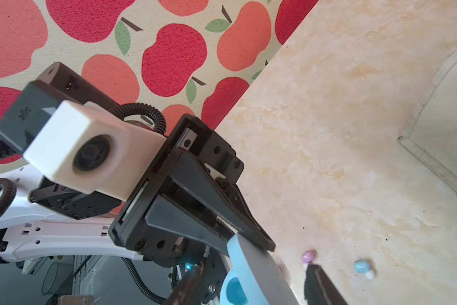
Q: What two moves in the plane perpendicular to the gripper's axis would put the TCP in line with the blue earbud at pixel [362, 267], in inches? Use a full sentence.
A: The sideways and vertical offset from the gripper's axis to the blue earbud at pixel [362, 267] is 6.0 in to the right and 8.1 in down.
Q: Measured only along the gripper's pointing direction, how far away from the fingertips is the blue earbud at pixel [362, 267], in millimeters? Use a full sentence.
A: Projected onto the approach axis, the distance from the fingertips to the blue earbud at pixel [362, 267] comes to 166 mm.
